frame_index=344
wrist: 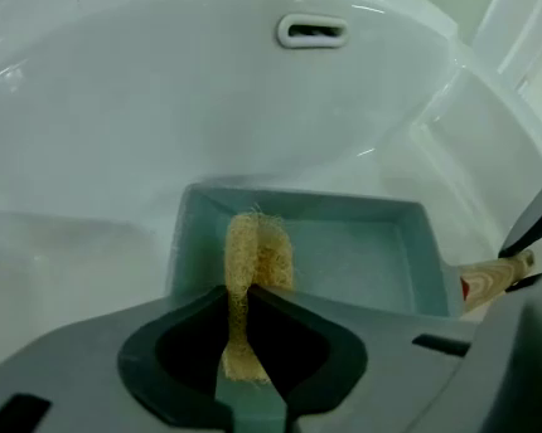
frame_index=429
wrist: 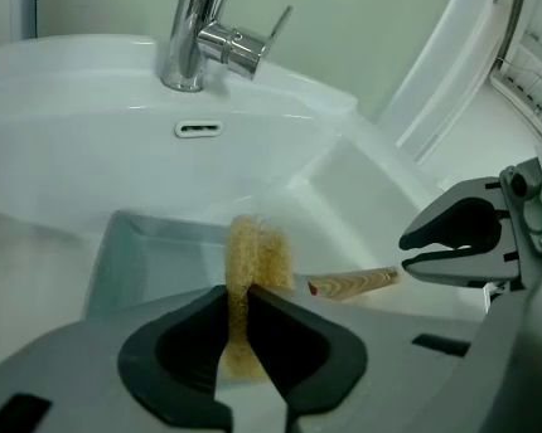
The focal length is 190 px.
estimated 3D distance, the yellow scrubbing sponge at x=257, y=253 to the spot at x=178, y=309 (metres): 0.057
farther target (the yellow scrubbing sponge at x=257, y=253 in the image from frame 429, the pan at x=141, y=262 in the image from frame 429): pan
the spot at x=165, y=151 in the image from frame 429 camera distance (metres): 0.163
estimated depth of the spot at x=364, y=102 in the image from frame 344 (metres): 0.147
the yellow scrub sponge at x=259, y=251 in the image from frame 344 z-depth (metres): 0.115
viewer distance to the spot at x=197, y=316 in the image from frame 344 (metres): 0.071
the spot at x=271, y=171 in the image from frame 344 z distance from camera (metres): 0.156
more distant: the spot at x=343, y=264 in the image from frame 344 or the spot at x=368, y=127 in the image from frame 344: spot at x=368, y=127 in the image from frame 344
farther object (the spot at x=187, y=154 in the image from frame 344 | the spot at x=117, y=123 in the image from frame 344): spot at x=187, y=154 in the image from frame 344
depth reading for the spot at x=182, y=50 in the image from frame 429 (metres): 0.132
